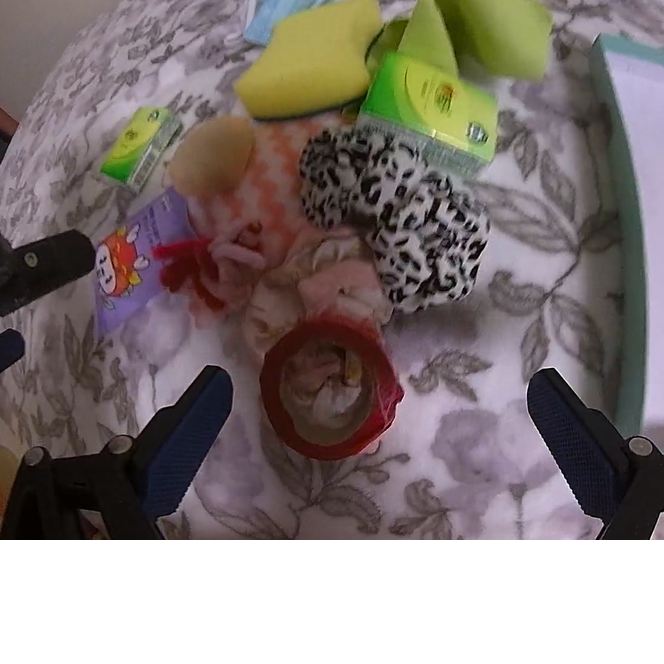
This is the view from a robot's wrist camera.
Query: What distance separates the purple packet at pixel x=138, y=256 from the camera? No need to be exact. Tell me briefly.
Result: Its depth is about 7 inches.
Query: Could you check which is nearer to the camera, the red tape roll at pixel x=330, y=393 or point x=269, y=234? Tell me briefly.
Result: The red tape roll at pixel x=330, y=393 is closer to the camera.
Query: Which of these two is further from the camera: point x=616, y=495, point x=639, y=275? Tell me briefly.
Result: Point x=639, y=275, I'd say.
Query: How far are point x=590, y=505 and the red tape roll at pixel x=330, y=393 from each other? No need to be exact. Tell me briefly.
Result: ~4 inches
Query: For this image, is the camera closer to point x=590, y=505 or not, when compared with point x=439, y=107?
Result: yes
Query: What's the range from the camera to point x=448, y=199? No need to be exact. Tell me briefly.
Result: That's 5 inches.
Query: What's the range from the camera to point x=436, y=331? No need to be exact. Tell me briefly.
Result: 6 inches.
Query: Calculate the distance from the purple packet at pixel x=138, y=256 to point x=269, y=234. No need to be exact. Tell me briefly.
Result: Just about 3 inches.
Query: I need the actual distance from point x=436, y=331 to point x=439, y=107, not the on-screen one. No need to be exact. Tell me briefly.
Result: Best guess: 4 inches.
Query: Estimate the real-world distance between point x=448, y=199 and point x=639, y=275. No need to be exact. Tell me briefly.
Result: roughly 3 inches
